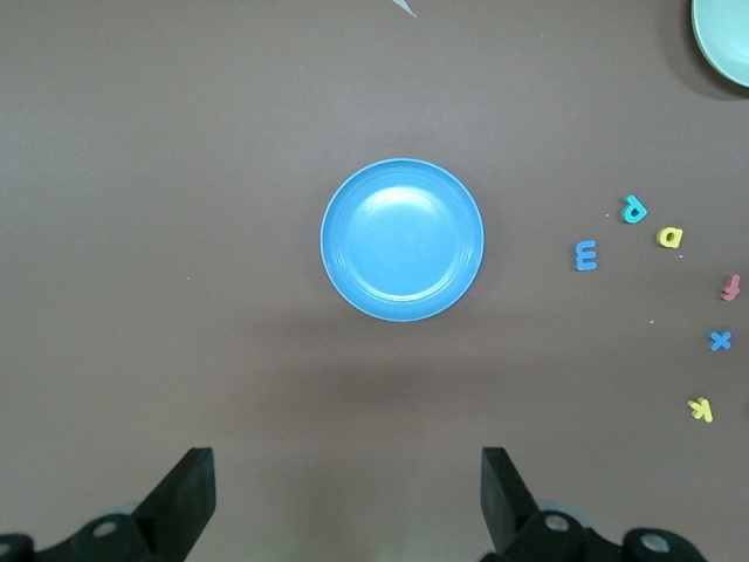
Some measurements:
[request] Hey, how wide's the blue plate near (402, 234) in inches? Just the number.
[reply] 7.7
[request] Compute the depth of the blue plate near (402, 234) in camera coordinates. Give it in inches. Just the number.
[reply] 22.3
